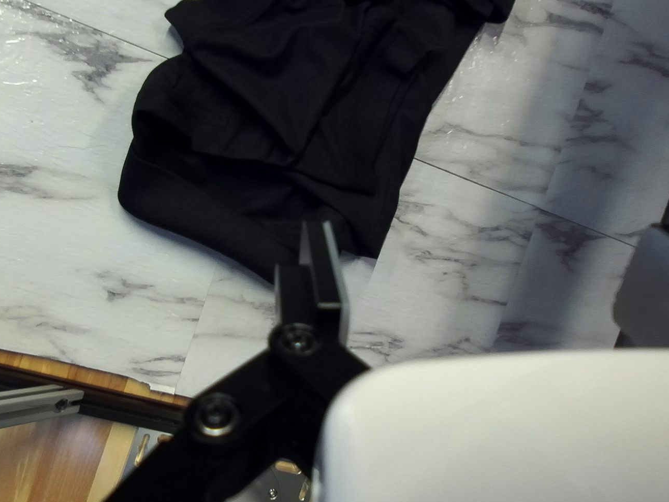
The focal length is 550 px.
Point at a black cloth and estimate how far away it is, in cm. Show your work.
Pixel: (329, 32)
Edges: (174, 7), (422, 126)
Apparent size = sqrt((422 - 174)^2 + (126 - 7)^2) = 275 px
Actual size ≈ 24.2 cm
Depth = focal length * actual size / apparent size = 550 * 24.2 / 275 = 48.4 cm
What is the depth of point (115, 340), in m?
0.47
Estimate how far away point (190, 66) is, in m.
0.44
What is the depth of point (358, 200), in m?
0.49
